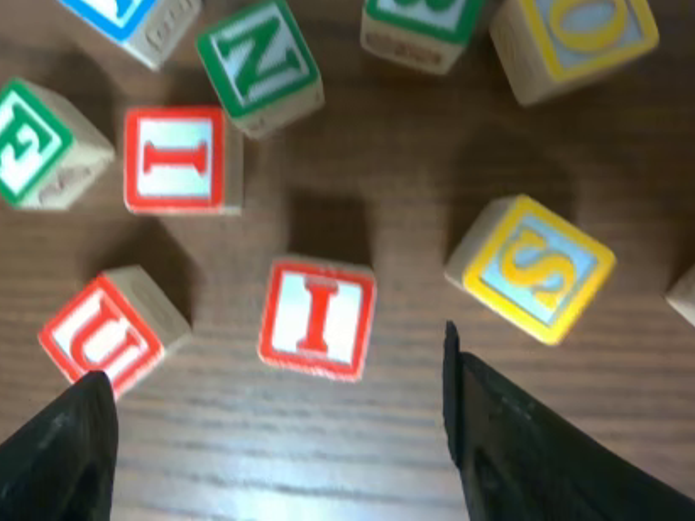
> Looking at the red-faced cube located at (318, 303), how wide is it? A rough figure will do. Tell me briefly.
About 3 centimetres.
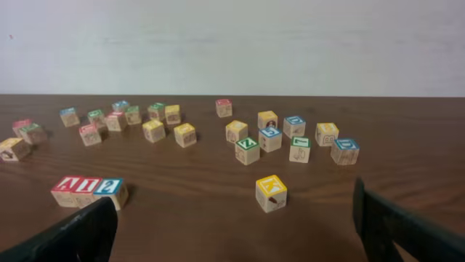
> Looking at the block located at (270, 188), how wide is it? A rough figure will do. Tell me briefly.
About 4 centimetres.
